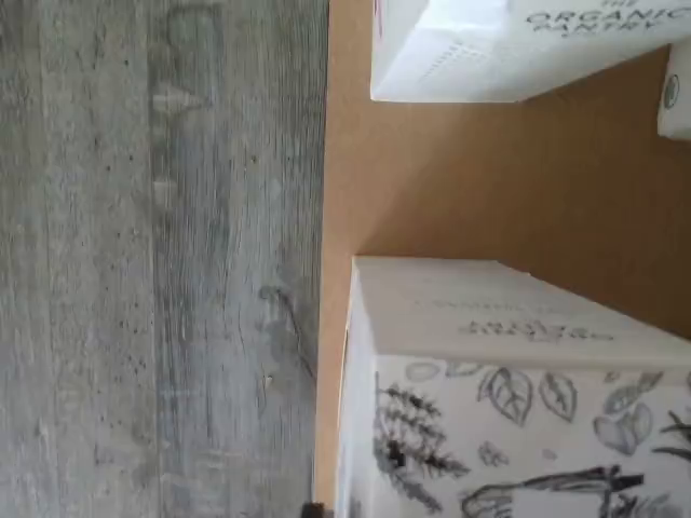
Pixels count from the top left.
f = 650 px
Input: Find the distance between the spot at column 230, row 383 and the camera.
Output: About 0.371 meters from the camera.
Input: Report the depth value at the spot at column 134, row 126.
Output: I'd say 0.346 meters.
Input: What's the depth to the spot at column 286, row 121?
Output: Estimated at 0.351 meters.
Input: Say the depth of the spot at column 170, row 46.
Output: Roughly 0.342 meters.
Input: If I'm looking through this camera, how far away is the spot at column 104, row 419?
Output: Roughly 0.368 meters from the viewpoint.
